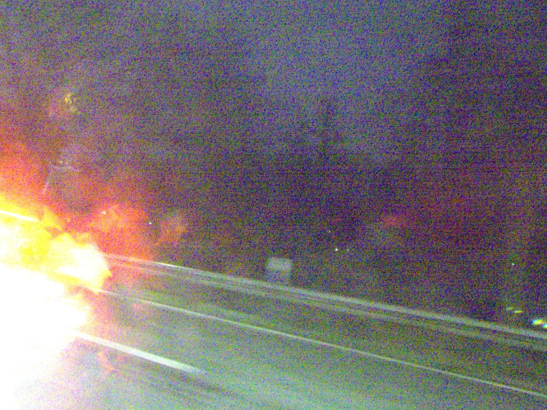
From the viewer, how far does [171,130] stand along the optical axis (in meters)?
16.2

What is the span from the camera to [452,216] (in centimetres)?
3384

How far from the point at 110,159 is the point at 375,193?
31613 millimetres

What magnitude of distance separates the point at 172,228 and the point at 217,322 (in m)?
8.50

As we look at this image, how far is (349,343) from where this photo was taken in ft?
28.4

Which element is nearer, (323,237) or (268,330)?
(268,330)

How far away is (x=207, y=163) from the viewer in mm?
15490

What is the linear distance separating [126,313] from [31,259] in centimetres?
455

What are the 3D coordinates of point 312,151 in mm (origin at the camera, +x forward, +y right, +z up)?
(46998, 3687, 4843)

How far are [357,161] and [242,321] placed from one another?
38.6 metres

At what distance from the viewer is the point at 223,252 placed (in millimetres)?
15723

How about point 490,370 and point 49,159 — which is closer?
point 490,370

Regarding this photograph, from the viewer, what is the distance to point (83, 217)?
774 inches

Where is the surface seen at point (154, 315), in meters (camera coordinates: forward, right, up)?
(8.80, -2.22, -1.98)

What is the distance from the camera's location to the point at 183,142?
16592mm

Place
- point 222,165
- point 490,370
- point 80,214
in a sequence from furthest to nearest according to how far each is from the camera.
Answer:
1. point 80,214
2. point 222,165
3. point 490,370

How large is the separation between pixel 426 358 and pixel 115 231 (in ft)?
42.1

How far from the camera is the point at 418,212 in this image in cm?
4831

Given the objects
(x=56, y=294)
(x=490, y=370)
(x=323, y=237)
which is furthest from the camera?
(x=323, y=237)

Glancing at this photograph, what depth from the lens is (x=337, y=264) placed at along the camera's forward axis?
13.8m

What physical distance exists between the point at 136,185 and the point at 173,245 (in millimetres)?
2898

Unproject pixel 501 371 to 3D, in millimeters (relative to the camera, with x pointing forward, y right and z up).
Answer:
(8180, 3824, -2704)

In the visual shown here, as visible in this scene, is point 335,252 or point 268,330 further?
point 335,252
